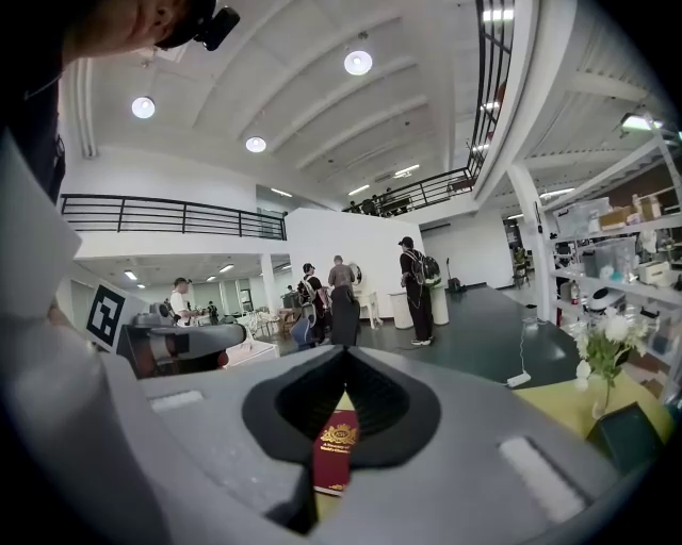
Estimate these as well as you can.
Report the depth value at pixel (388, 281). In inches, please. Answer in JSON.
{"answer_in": 138.0}

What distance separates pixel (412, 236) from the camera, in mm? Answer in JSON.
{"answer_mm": 3190}

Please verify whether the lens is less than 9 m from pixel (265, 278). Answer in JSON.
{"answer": true}

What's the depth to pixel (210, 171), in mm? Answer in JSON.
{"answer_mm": 3384}

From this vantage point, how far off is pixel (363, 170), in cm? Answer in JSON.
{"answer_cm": 693.1}

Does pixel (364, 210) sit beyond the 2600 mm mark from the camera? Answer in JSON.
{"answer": true}

